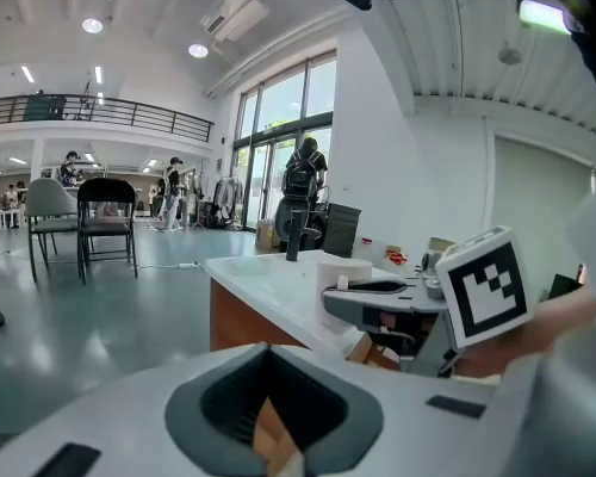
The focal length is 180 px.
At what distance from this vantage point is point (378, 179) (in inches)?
99.46

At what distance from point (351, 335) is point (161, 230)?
4.128m

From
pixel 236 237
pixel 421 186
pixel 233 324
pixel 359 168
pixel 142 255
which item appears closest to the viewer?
pixel 233 324

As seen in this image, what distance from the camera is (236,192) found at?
14.690 ft

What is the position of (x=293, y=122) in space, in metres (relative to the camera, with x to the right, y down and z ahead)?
(-0.020, -2.558, 3.689)

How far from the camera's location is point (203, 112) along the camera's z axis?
4908 mm

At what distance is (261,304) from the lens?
0.291 m

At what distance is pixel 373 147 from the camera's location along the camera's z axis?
2.538 metres

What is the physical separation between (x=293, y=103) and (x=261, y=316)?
4.836m

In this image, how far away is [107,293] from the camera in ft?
2.499

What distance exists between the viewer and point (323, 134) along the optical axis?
342.0cm

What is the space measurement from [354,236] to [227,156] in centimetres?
456.8

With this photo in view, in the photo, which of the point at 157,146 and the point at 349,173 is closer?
the point at 349,173

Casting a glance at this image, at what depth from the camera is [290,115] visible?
12.706 feet

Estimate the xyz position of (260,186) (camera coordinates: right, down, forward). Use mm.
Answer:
(-920, -1328, 4444)

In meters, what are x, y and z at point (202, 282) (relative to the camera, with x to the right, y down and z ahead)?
(-0.783, 0.351, 1.310)

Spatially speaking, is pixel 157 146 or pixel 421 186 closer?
pixel 421 186

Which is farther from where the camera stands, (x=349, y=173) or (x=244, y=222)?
(x=244, y=222)

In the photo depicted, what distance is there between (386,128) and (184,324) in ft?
10.688

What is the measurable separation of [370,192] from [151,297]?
2.836 meters

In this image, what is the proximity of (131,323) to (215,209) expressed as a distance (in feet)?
14.482

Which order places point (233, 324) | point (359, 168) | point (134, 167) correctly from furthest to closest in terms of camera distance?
point (134, 167), point (359, 168), point (233, 324)

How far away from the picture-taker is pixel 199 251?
217.2cm
